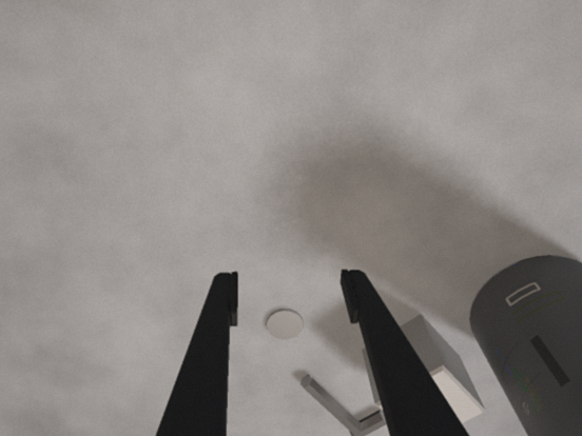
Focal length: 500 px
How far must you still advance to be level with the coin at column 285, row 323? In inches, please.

Around 3.8 inches

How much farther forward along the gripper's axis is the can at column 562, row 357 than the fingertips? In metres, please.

Around 0.036 metres

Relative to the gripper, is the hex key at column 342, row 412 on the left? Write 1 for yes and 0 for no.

0

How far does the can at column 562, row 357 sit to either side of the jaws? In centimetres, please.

11.1 centimetres to the right

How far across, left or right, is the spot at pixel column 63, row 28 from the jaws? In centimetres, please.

8.4 centimetres to the left

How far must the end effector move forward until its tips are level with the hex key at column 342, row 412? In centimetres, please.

Around 8.9 centimetres

